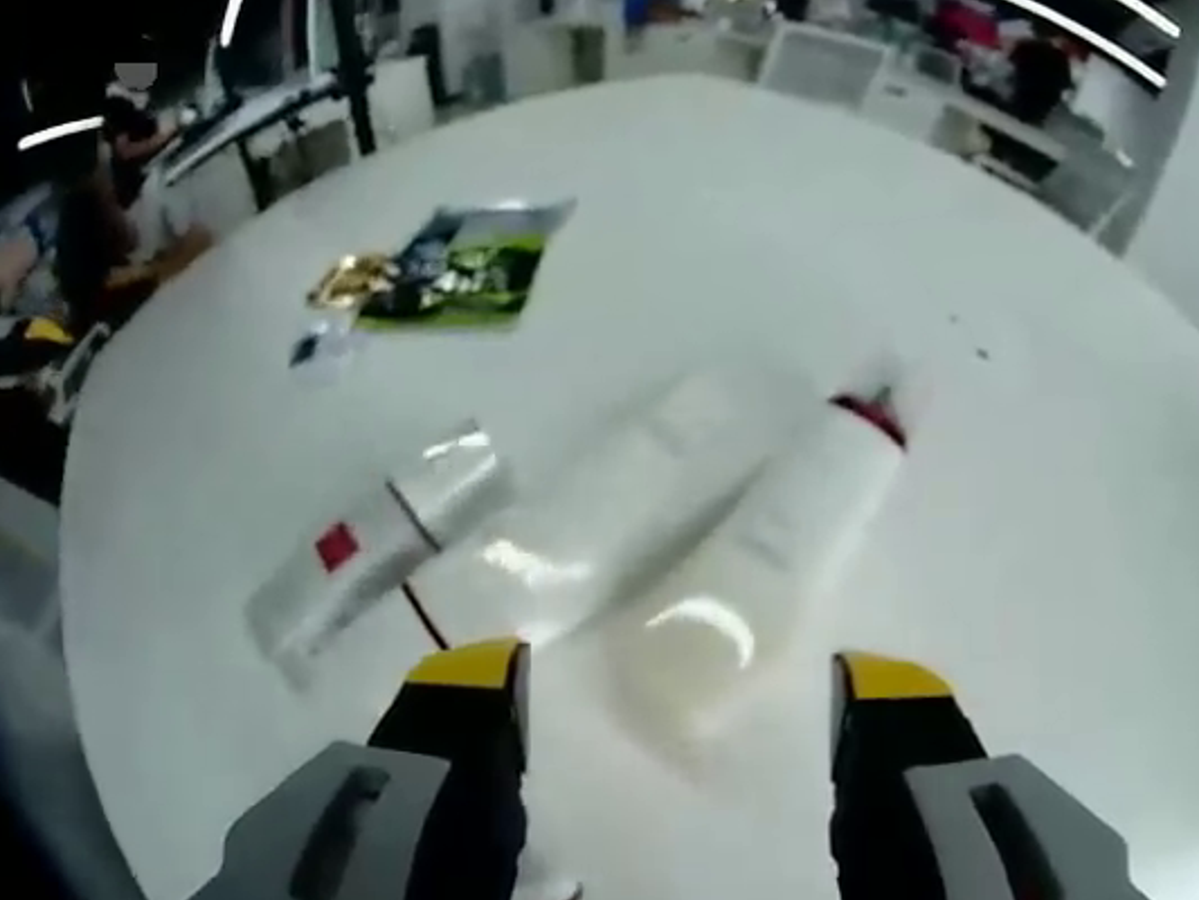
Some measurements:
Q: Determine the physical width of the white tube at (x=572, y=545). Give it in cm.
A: It measures about 5.3 centimetres.
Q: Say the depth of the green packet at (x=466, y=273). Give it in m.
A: Close to 0.271 metres.
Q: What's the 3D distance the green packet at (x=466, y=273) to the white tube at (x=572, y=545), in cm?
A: About 20.8 centimetres, straight-line.
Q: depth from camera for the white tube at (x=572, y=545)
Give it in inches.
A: 5.8 inches.
